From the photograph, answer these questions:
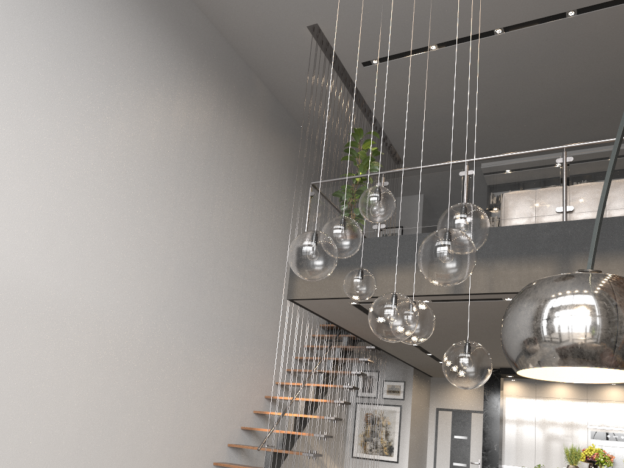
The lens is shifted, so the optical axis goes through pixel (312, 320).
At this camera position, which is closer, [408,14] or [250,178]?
[408,14]

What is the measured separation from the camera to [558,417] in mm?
8370

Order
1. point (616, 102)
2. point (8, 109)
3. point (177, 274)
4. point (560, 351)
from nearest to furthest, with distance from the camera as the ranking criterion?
point (560, 351)
point (8, 109)
point (177, 274)
point (616, 102)

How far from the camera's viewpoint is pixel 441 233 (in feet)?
6.98

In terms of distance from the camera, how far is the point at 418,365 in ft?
30.1

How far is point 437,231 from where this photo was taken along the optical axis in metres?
2.15

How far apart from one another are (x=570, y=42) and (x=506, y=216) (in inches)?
114

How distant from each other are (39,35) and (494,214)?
411 cm

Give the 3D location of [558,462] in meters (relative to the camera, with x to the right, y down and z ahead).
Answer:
(3.80, 2.19, 8.22)

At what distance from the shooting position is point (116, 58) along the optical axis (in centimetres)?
504

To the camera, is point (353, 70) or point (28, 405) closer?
point (28, 405)

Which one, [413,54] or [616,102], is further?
[616,102]

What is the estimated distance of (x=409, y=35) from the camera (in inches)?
245

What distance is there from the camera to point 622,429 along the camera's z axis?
26.1 feet

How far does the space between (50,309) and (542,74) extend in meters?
6.25

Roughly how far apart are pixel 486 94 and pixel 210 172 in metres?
3.83

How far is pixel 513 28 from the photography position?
5.97 metres

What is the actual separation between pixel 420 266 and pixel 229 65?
555 centimetres

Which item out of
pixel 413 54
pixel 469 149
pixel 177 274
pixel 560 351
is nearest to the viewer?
pixel 560 351

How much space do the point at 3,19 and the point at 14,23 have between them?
84mm

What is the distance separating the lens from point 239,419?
6754mm

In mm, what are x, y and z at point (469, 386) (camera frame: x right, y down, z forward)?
(753, 312, 2549)

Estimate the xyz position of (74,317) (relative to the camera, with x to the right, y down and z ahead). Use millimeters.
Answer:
(-2050, -32, 4594)
